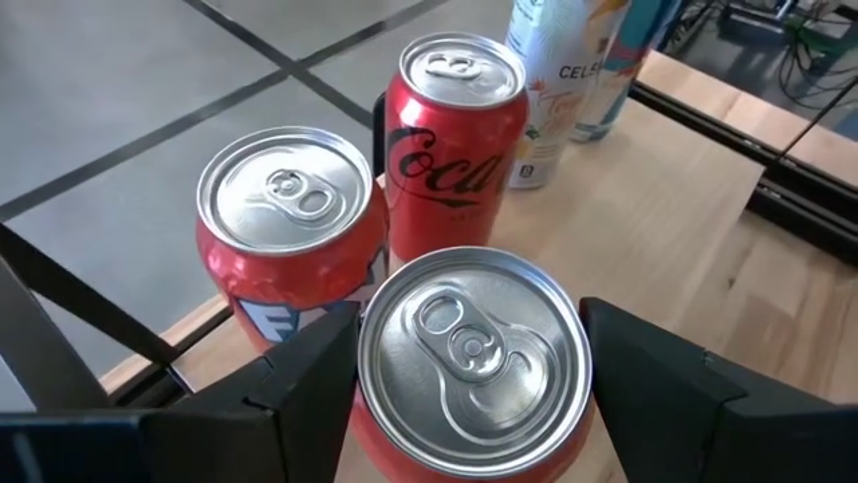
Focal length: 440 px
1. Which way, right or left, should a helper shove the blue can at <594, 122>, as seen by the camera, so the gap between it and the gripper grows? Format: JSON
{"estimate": "right"}
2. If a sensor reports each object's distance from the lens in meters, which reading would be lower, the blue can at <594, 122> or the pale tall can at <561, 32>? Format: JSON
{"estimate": "the pale tall can"}
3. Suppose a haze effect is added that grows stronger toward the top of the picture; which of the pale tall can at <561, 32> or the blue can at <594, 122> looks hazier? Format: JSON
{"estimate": "the pale tall can"}
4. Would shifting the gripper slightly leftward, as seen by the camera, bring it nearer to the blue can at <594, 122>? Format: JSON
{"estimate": "no"}
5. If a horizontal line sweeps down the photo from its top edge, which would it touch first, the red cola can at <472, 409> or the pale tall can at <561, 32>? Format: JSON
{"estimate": "the pale tall can"}
